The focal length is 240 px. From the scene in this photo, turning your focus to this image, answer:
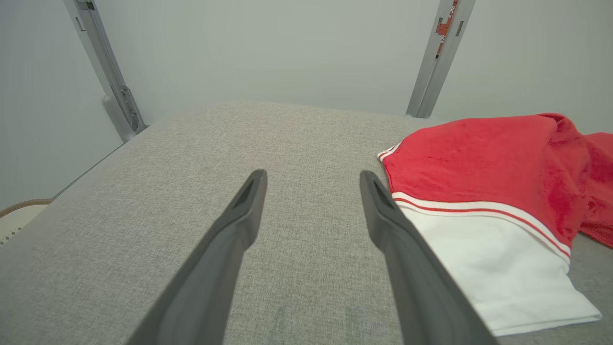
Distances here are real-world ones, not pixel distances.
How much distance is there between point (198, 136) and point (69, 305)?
225mm

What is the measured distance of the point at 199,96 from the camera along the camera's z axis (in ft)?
2.599

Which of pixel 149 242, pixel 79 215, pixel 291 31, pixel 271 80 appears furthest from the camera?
pixel 271 80

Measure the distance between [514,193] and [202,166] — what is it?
1.058 ft

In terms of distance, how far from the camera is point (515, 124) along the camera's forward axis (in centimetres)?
25.4

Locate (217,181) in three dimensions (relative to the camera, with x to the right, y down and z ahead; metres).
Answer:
(-0.098, 0.018, 0.258)

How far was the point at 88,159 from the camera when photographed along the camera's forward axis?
66.4 centimetres

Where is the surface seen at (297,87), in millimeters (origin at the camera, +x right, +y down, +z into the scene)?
(-27, -239, 723)

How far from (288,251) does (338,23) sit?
60.4 centimetres

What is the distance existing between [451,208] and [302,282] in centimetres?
15.2

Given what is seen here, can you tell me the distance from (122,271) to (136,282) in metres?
0.017

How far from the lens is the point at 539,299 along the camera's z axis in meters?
0.163

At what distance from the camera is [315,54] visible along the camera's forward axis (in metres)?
0.655

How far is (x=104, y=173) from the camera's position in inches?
11.01

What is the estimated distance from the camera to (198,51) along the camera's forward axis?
2.304 feet

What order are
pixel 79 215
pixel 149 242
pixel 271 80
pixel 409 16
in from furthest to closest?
1. pixel 271 80
2. pixel 409 16
3. pixel 79 215
4. pixel 149 242

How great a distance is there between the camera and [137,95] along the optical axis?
83.3cm

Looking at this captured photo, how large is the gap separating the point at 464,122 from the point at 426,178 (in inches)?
3.74

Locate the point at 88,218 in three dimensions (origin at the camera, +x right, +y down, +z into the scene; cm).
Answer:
(-21.4, 5.2, 22.2)

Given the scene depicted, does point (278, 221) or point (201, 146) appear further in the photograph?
point (201, 146)

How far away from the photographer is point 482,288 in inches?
6.55

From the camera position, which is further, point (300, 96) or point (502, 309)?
point (300, 96)

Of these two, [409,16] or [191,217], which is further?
[409,16]
